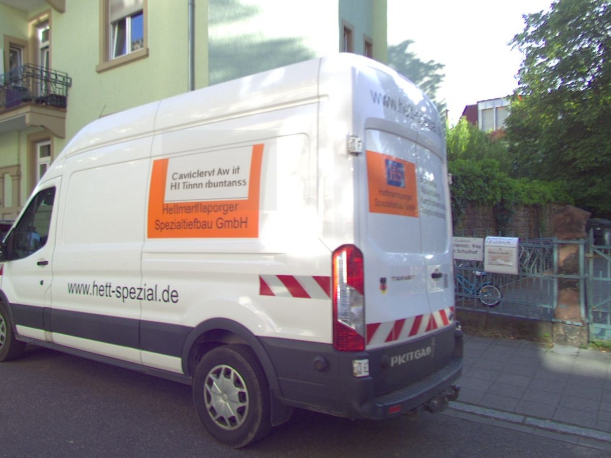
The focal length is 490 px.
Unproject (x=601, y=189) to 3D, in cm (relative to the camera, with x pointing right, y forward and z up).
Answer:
(1177, 2064, 155)

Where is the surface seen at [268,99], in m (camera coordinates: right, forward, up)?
(-0.27, 3.45, 0.89)

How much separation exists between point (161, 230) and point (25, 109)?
33.6 feet

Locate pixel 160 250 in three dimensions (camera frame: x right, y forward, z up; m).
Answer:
(-1.17, 3.88, -0.17)

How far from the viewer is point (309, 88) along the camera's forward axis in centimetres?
326

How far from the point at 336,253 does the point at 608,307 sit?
4575 mm

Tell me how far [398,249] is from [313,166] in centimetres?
79

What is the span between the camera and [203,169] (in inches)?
145

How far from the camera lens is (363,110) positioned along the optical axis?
10.3 feet

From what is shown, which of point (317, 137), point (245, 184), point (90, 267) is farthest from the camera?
point (90, 267)

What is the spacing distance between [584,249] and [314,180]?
4358 millimetres

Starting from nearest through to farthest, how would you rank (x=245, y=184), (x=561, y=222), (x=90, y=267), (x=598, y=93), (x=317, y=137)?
1. (x=317, y=137)
2. (x=245, y=184)
3. (x=90, y=267)
4. (x=561, y=222)
5. (x=598, y=93)

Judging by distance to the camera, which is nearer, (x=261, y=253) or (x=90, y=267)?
(x=261, y=253)

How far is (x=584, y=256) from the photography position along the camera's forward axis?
6.09 meters

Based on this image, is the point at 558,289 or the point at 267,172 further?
the point at 558,289

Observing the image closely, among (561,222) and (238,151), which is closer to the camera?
(238,151)

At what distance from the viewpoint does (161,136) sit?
4046 millimetres

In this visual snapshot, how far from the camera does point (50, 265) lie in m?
4.82

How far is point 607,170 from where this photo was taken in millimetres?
21147

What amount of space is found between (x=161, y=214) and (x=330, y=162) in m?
1.57

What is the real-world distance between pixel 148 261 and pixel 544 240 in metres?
4.93

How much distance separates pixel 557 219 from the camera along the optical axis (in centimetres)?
618

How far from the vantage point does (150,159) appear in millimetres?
4080
